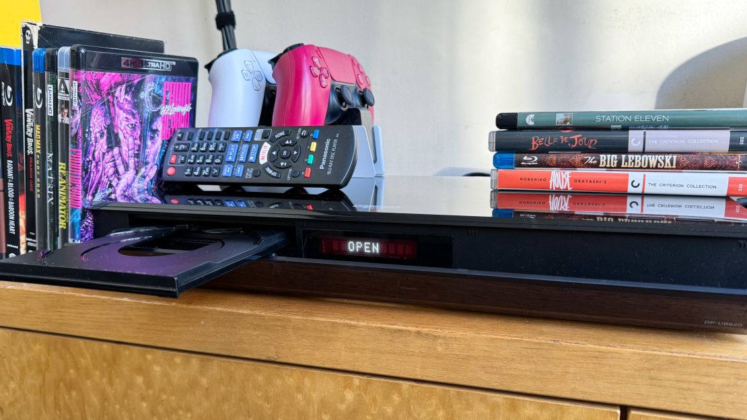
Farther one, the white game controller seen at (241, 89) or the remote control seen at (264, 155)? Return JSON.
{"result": "white game controller"}

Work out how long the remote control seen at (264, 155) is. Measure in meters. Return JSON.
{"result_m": 0.157}

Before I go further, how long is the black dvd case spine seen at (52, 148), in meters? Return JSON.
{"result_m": 0.165}

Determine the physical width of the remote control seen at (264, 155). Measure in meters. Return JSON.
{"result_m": 0.046}

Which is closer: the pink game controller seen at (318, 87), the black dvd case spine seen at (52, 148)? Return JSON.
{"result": "black dvd case spine"}

